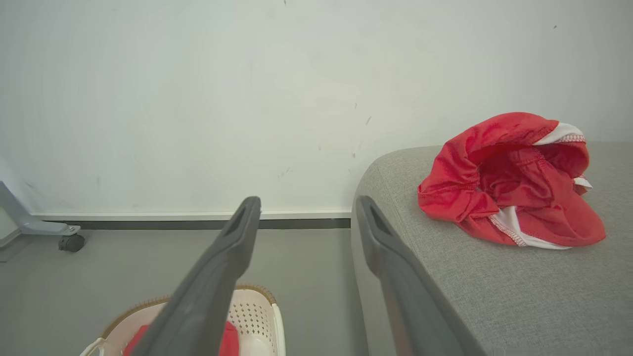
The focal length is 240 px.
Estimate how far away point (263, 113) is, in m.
0.578
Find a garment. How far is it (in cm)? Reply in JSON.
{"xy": [514, 183], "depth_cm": 25.8}
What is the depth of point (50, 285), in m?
0.621
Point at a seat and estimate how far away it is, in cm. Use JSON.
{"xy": [495, 277], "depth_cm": 22.1}
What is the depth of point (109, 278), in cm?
64.4
